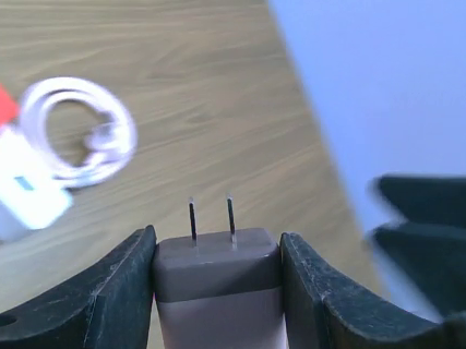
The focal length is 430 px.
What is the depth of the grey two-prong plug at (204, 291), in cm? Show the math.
True span ≈ 3.9 cm
Edge pixels: (155, 297), (280, 283)
Apparent span = √((280 - 155)² + (297 - 283)²) = 126 px
Distance = focal length · true span / apparent span = 430 · 3.9 / 126 = 13.3 cm
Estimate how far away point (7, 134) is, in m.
0.261
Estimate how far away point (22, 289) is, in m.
0.316
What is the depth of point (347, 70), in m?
0.669
